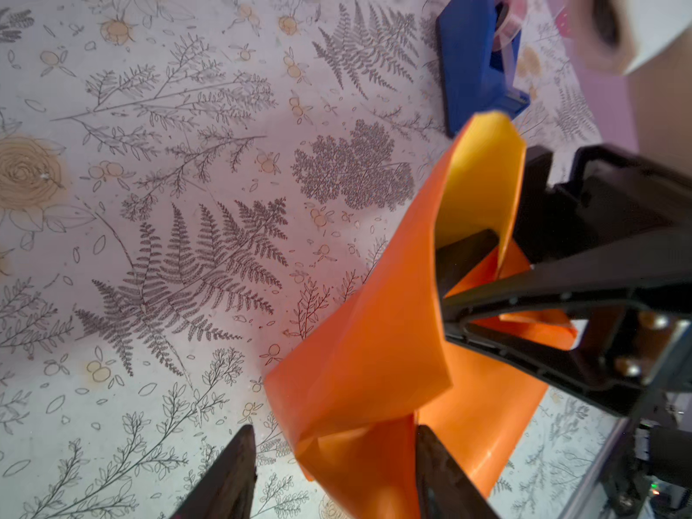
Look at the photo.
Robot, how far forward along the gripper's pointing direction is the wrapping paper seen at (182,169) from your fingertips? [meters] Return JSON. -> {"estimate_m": 0.155}
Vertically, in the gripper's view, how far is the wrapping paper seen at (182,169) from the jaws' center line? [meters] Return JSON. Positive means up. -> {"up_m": 0.054}
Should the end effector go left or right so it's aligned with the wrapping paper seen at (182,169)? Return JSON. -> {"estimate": "left"}
